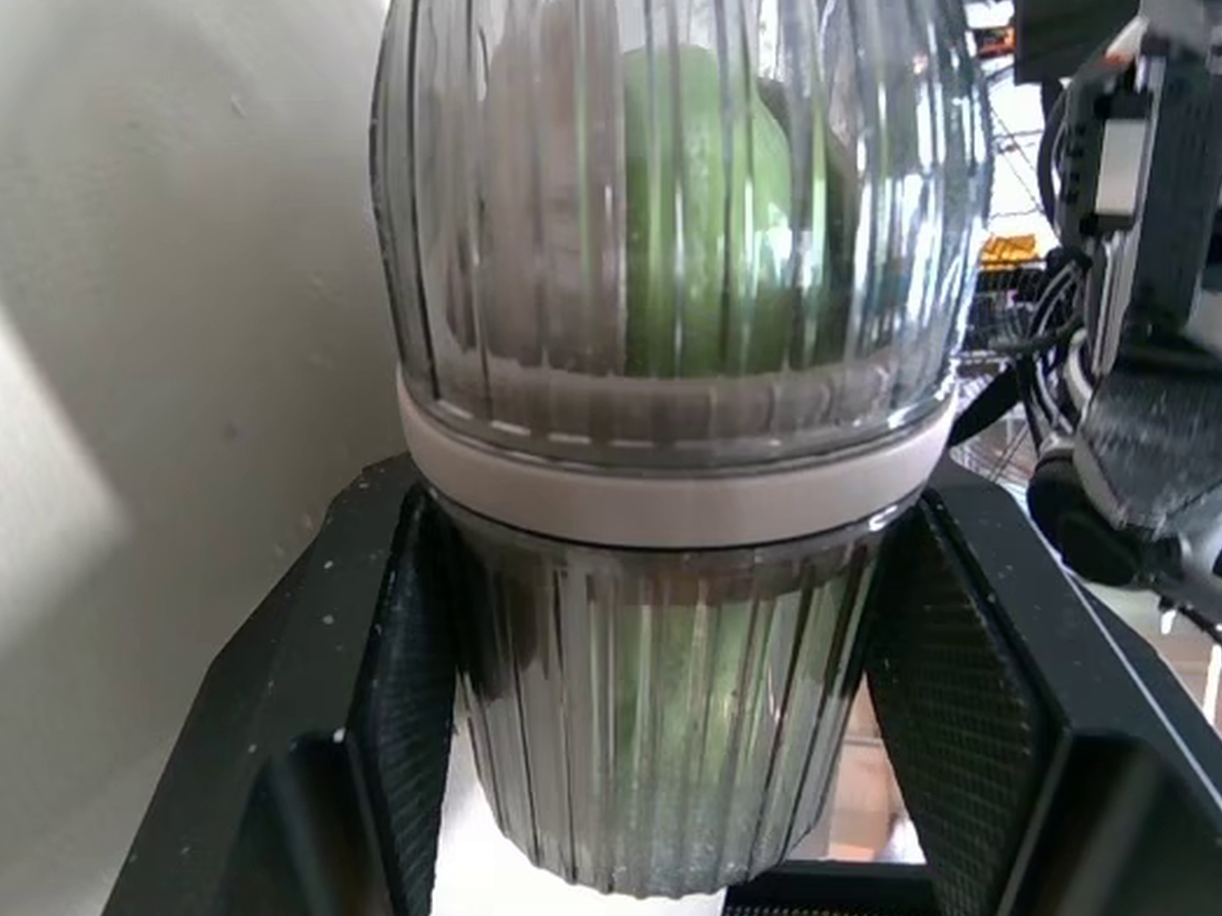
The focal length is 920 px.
Find the true width of the green soap seen at 737,185. Report lengths in centimeters.

1.0 cm

What is the longest measurement of the green soap seen at 737,185 (centimeters)?

2.0 cm

